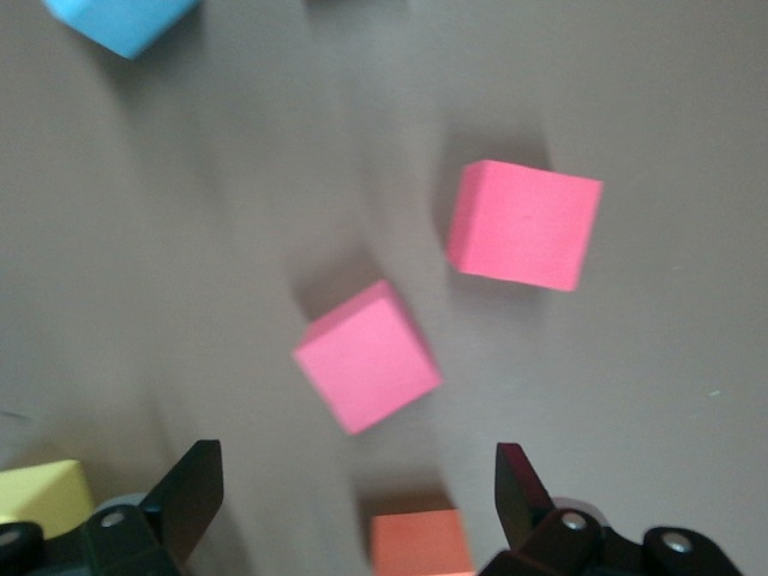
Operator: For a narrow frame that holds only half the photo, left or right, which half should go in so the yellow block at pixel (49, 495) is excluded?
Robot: Right.
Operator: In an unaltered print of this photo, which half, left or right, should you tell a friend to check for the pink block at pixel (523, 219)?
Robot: Right.
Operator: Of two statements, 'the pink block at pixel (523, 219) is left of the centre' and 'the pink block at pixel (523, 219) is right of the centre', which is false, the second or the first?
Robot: The first.
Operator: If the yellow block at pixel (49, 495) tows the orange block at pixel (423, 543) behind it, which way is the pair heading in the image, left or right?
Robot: Left.
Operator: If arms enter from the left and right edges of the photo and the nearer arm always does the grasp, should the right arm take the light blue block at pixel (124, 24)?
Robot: No.
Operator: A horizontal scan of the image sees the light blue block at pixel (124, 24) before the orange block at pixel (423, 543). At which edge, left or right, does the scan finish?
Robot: Right.
